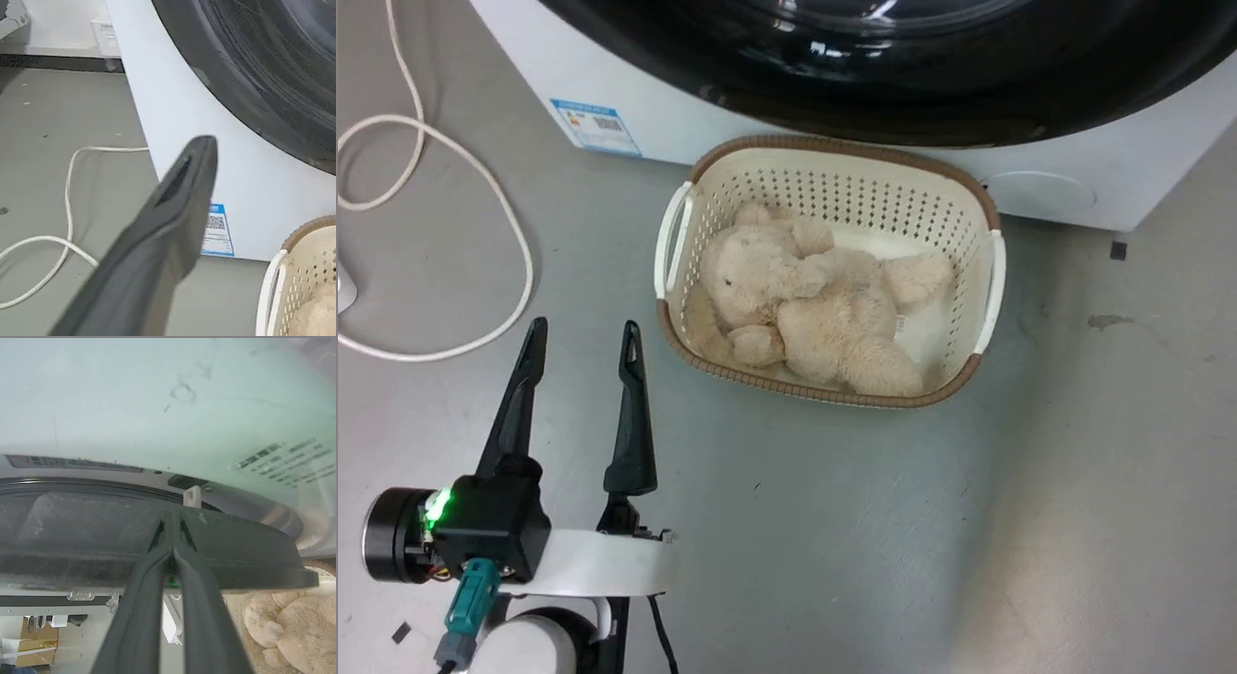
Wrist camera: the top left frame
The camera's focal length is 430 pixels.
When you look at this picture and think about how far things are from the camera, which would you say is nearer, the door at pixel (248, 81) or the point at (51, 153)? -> the door at pixel (248, 81)
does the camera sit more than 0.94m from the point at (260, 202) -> no
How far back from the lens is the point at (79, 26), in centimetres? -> 118.9cm
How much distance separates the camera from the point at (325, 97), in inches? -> 14.3in
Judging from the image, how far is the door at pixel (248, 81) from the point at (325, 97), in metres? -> 0.071m
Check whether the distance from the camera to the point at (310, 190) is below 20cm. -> no
